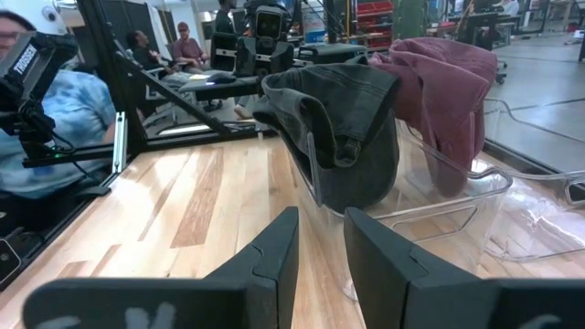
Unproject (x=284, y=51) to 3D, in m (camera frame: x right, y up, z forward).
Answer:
(-0.015, 0.193, 0.502)

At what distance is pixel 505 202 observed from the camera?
0.40m

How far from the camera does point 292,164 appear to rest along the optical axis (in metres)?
0.58

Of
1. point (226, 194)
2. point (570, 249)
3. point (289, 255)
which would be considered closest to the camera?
point (289, 255)

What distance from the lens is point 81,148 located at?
0.77 metres

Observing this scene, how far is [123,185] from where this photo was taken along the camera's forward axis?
57.9cm

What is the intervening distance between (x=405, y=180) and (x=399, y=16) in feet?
1.14

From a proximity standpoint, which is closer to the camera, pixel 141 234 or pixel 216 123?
pixel 141 234

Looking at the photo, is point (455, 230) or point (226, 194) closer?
point (455, 230)

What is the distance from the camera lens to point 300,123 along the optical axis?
33.5 cm

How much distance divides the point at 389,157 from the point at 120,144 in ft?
1.93

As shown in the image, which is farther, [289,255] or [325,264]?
[325,264]

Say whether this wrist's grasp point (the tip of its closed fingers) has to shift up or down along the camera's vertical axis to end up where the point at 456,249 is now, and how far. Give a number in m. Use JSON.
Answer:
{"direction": "down", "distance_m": 0.076}

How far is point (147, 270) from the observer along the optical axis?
0.35 metres

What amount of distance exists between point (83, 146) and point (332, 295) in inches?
31.34

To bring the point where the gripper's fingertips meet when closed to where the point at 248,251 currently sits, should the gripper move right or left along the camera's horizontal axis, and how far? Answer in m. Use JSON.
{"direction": "left", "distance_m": 0.021}

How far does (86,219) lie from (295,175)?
0.35 meters

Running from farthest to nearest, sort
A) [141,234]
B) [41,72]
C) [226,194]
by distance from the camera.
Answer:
[41,72] > [226,194] > [141,234]

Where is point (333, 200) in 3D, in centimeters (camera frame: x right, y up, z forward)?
(5.3, -4.6, 39.7)

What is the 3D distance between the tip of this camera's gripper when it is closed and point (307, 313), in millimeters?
210

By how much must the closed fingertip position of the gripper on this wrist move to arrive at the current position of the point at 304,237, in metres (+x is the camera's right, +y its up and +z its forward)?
(0.004, -0.073, 0.272)

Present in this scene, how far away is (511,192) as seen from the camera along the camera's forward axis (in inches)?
16.48

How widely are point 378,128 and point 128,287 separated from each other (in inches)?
14.63

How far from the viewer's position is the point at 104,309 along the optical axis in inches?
1.42

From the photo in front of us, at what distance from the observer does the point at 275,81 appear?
36.8cm

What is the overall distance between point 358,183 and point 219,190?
245 millimetres

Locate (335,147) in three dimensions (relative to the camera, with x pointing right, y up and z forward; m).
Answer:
(0.051, 0.023, 0.369)
